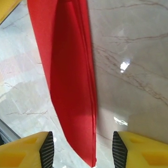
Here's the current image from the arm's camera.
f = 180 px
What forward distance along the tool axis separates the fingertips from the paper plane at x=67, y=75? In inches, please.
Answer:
About 0.9 in.
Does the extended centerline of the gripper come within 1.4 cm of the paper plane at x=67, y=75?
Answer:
Nope
